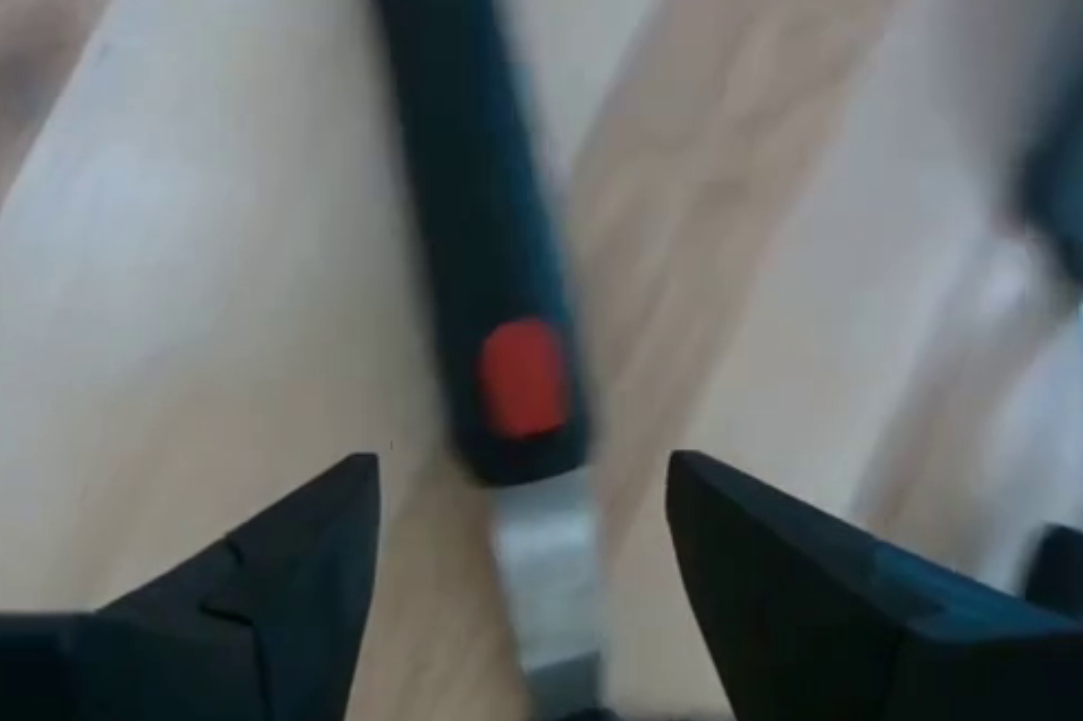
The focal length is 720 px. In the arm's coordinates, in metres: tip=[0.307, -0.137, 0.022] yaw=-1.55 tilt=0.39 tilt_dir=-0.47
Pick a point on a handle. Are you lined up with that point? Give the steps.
Handle: pixel (501, 327)
Where the gripper would land: (511, 471)
Offset right in the picture ≈ -0.002 m
Offset up in the picture ≈ 0.024 m
Picture right, in the arm's axes = (cos(yaw), sin(yaw)) = (cos(-1.55), sin(-1.55)) = (0.021, -1.000)
Picture up, in the arm's axes = (-sin(yaw), cos(yaw)) = (1.000, 0.021)
Move = offset right × picture right + offset up × picture up = -0.002 × (0.021, -1.000) + 0.024 × (1.000, 0.021) = (0.024, 0.003) m
Goal = tip + move = (0.307, -0.137) + (0.024, 0.003) = (0.331, -0.134) m
Distance to move = √(0.024² + 0.003²) = 0.024 m
Lined up (within 0.02 m)? 0.024 ≥ 0.02, so no
